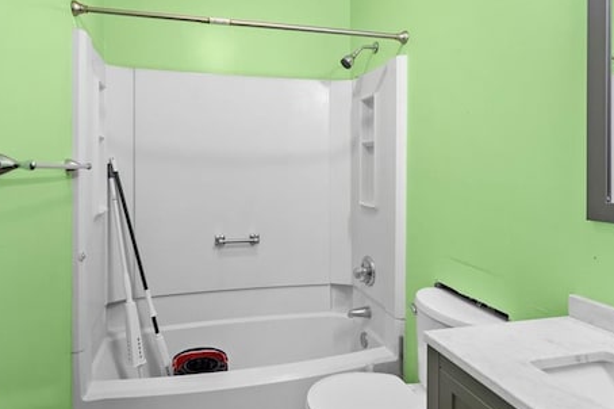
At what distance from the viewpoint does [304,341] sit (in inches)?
105

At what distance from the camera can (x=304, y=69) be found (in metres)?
2.68

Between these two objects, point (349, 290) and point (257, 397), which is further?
point (349, 290)

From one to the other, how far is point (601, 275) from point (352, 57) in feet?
5.26

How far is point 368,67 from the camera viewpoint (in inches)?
95.5

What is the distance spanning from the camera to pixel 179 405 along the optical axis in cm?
176

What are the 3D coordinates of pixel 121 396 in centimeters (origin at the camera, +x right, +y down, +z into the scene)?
(-78, 79, 172)

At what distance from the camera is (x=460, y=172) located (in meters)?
1.68

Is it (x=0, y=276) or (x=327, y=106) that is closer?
(x=0, y=276)

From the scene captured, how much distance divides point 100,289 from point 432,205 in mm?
1688

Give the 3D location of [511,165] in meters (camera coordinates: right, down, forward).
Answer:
(0.69, -0.14, 1.41)

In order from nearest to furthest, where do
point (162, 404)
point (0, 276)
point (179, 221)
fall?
1. point (0, 276)
2. point (162, 404)
3. point (179, 221)

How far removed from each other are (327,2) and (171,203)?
1.69 metres

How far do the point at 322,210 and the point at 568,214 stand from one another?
163 cm

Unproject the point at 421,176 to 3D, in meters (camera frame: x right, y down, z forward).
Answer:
(0.54, -0.14, 1.95)

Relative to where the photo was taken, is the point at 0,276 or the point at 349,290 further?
the point at 349,290

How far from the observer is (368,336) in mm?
2393

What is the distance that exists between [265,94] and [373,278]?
1.30 meters

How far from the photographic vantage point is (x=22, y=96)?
1.10 m

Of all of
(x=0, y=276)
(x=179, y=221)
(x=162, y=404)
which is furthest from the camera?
(x=179, y=221)

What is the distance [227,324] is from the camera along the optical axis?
8.35ft

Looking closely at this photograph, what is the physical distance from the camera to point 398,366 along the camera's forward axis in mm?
2066

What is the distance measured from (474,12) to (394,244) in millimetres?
1103
